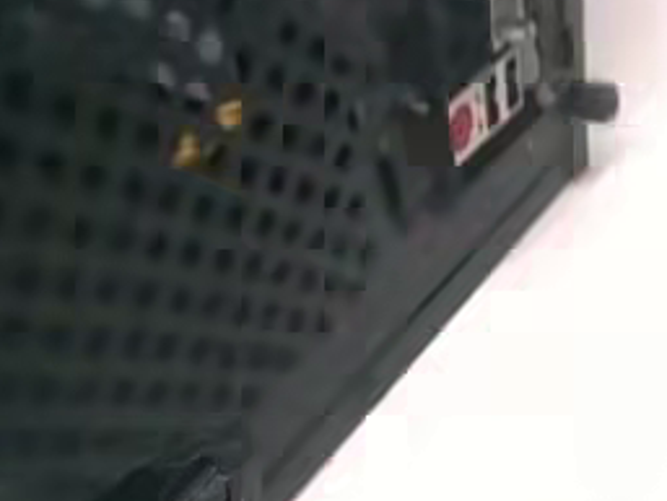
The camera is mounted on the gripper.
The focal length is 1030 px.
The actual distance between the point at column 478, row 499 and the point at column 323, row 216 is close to 6.0 centimeters.
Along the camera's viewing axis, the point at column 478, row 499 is 18.7 centimeters out.
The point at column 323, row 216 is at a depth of 18.0 centimeters.
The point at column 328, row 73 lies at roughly 17.3 centimeters from the camera.
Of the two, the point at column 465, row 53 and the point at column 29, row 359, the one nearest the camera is the point at column 29, row 359.
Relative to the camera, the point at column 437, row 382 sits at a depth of 21.3 centimeters.
